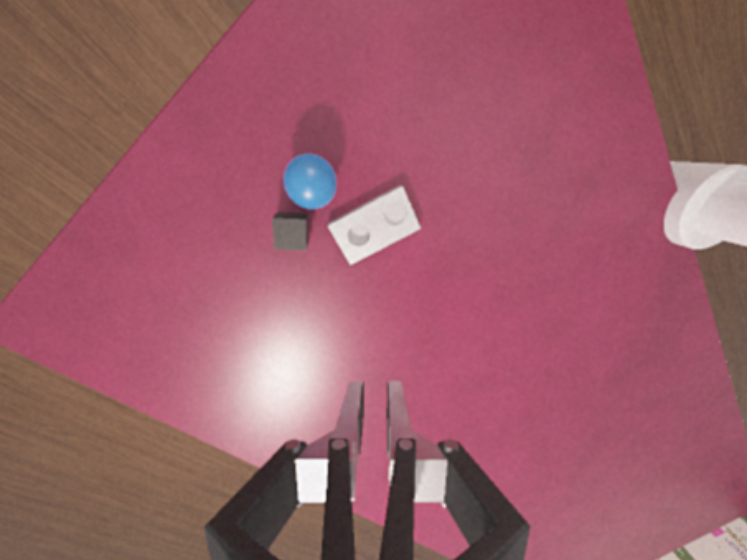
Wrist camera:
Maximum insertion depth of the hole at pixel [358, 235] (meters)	0.009m
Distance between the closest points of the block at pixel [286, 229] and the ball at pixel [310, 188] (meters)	0.009m
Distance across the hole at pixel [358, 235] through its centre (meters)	0.022m
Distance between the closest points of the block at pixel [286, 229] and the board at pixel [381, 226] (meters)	0.018m
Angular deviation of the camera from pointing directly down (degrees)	25 deg
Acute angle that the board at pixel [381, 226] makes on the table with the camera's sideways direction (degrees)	27 deg
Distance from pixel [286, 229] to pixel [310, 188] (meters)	0.046m
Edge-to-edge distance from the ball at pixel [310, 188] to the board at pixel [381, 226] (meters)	0.020m
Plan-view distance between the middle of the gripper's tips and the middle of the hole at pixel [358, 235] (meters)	0.030m
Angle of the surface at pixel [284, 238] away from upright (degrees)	90 deg
